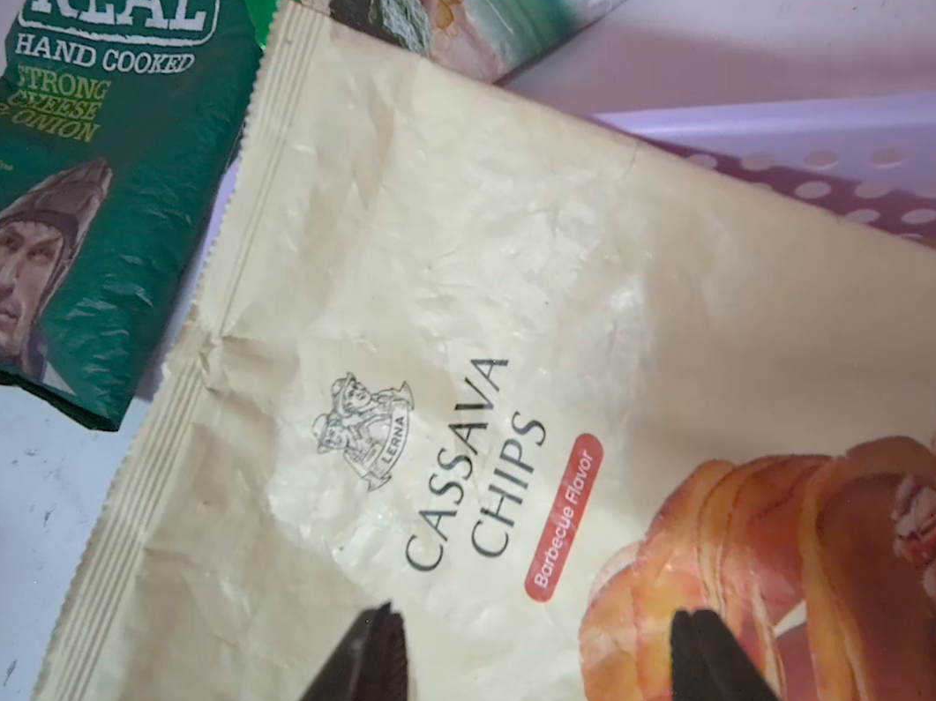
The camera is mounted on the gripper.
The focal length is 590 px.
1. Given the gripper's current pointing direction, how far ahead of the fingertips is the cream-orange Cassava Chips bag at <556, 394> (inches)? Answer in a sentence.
Measured along the approach axis, the fingertips are short of the cream-orange Cassava Chips bag at <556, 394> by 2.7 inches.
